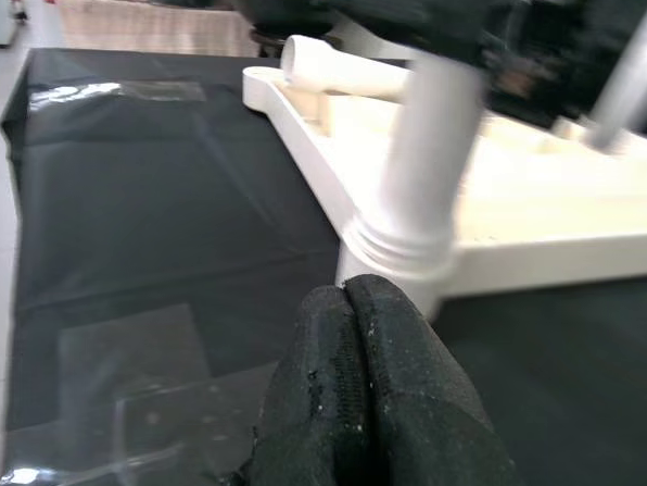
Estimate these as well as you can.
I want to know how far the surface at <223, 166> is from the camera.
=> 0.298 metres.
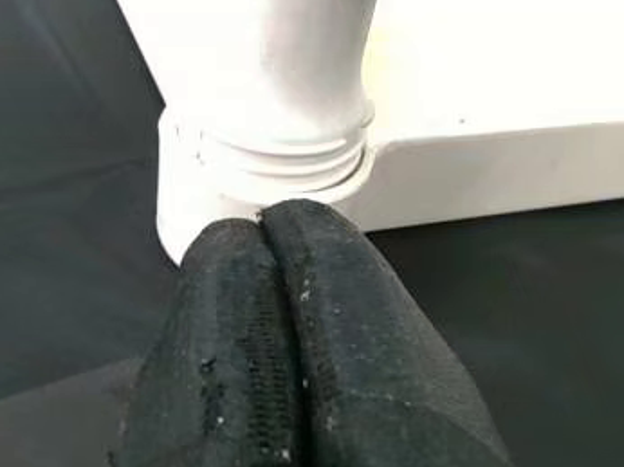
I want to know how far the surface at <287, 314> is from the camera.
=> 0.066 metres.
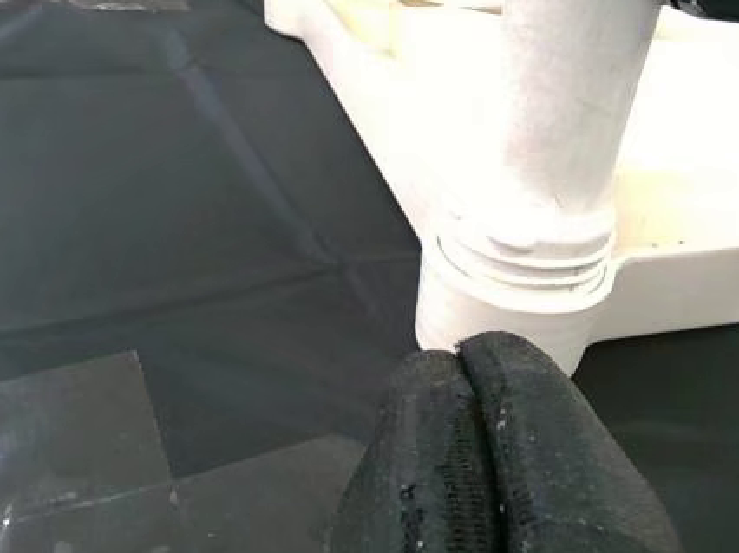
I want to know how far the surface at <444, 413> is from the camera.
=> 0.068 metres.
